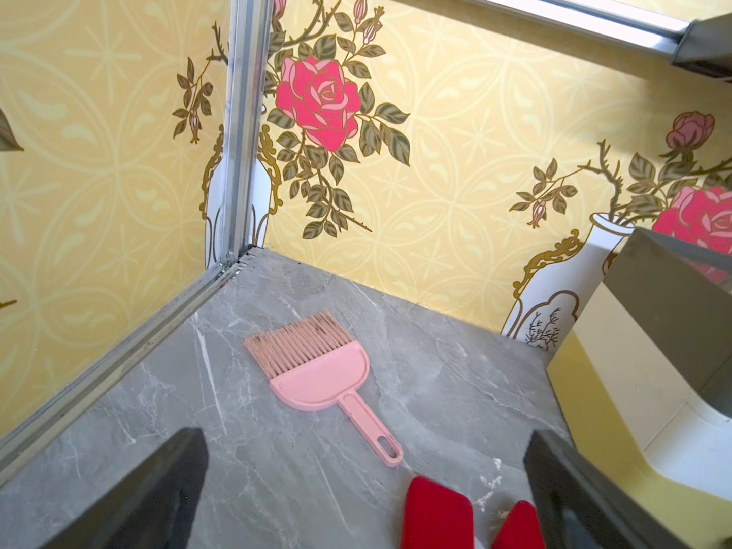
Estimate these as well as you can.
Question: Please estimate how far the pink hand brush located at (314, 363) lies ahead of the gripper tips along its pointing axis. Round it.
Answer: roughly 9 inches

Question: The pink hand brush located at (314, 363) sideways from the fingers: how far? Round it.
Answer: 2 inches to the left

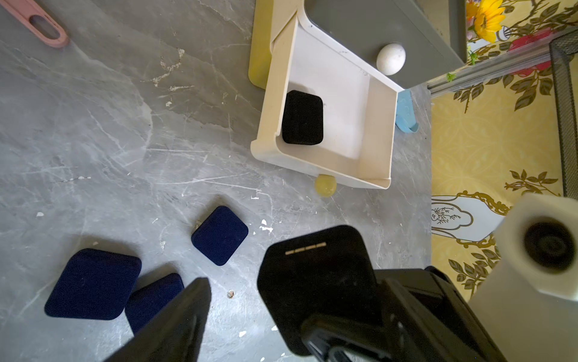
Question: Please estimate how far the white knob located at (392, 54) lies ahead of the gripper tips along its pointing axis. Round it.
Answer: roughly 7 inches

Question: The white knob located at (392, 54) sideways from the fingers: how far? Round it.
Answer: 4 inches to the right

